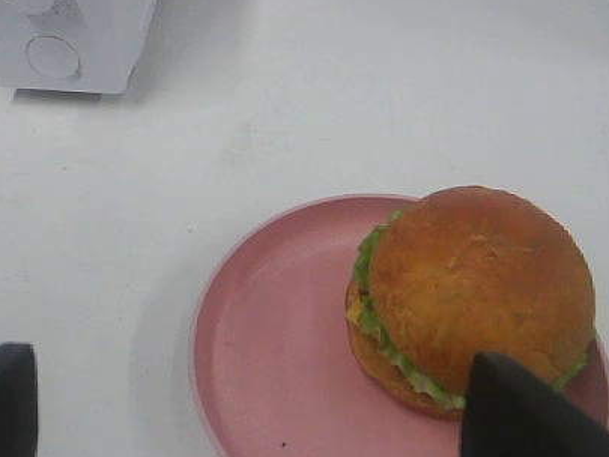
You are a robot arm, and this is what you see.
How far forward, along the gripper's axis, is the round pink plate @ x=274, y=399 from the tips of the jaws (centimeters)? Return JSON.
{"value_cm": 21.9}
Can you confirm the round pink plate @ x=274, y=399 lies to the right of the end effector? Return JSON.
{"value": true}
